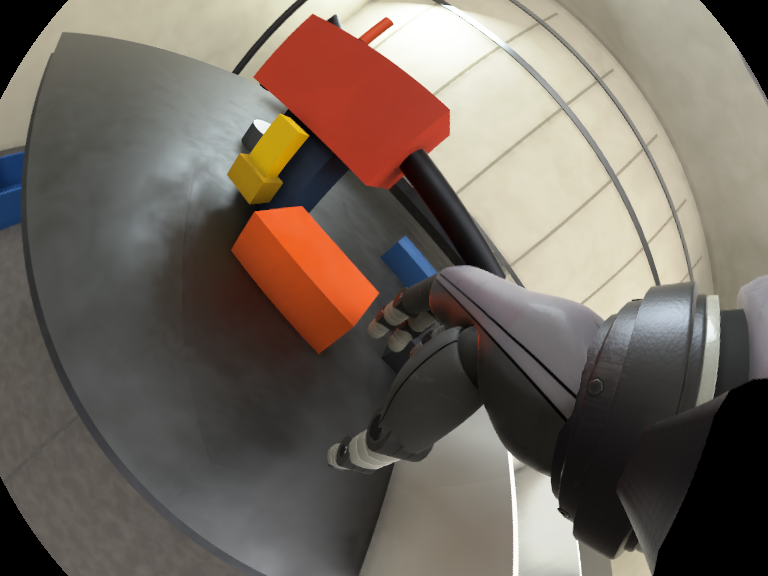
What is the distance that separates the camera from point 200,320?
0.152 metres

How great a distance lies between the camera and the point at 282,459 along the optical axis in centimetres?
13.5

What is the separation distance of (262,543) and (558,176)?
224.6 cm

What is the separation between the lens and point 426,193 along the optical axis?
0.841ft

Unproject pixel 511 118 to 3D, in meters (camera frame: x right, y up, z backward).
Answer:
(0.957, 1.272, -1.476)

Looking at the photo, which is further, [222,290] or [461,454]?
[222,290]

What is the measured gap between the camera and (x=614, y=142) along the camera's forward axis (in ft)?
4.131

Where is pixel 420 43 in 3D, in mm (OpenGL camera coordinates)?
(295, 1975, -1401)

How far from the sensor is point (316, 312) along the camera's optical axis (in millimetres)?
211

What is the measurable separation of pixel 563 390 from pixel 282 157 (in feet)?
0.908

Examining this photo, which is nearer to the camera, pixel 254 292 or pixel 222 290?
pixel 222 290

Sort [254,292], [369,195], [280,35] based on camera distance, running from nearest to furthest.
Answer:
[254,292], [369,195], [280,35]

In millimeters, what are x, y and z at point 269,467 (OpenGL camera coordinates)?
(-73, -114, -125)

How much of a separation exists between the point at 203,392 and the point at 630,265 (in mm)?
2707

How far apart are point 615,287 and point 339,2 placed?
11.225 ft

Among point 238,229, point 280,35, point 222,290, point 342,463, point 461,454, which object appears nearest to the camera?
point 342,463

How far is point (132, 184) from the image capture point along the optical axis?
144 millimetres

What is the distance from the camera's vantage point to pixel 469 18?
1.192 metres

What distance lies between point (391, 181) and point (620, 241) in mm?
2353

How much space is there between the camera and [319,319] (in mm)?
213

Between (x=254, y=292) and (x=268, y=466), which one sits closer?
(x=268, y=466)

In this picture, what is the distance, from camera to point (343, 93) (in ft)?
0.678

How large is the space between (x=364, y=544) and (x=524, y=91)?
7.763 ft
